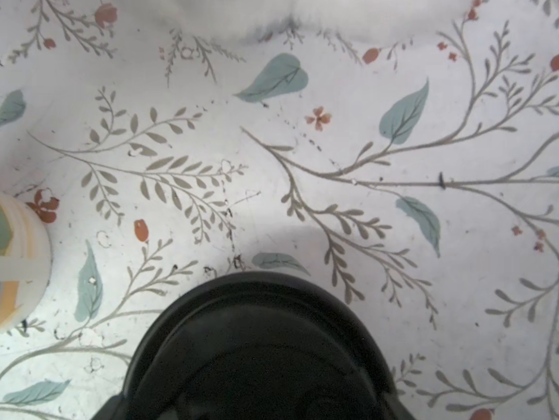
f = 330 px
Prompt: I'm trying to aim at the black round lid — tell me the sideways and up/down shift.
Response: right: 0.1 cm, then up: 1.0 cm

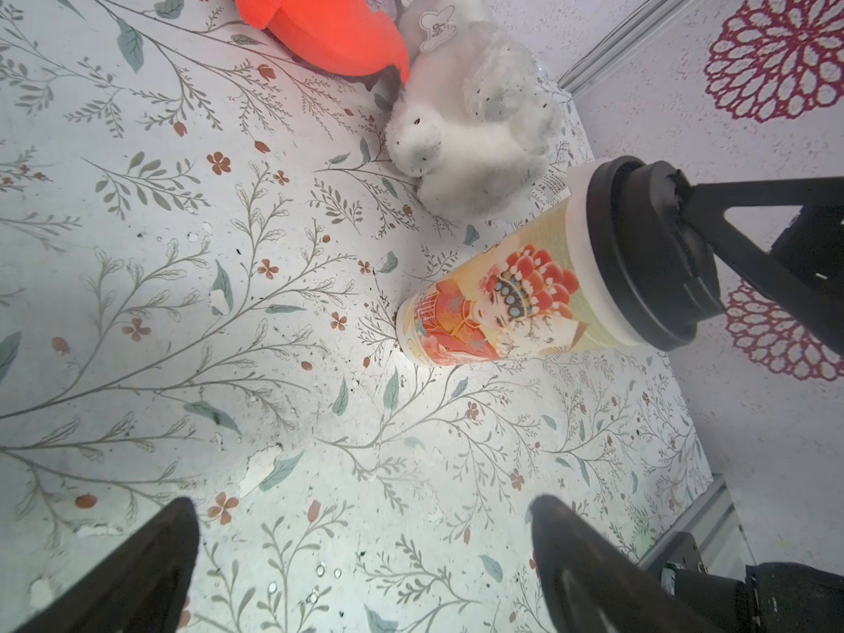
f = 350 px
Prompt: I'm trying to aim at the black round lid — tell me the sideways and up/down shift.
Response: right: 11.4 cm, then up: 4.2 cm

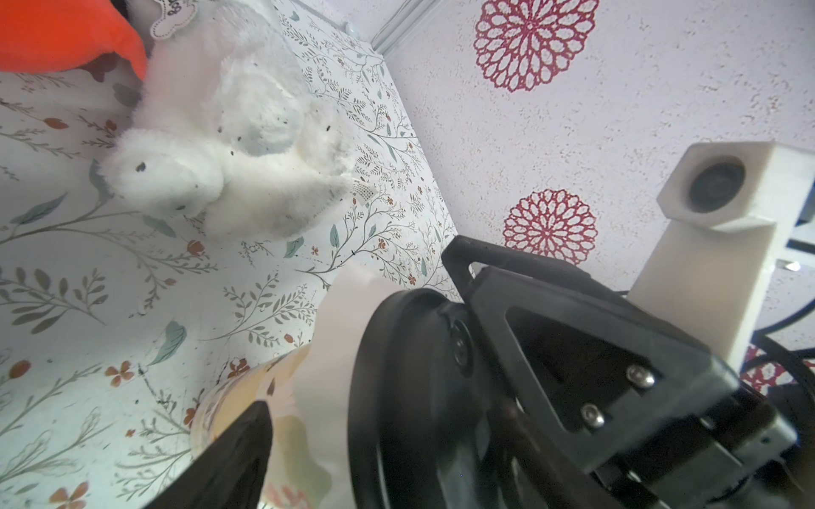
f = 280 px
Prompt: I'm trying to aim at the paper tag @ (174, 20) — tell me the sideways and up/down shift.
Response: left: 14.0 cm, then up: 13.1 cm

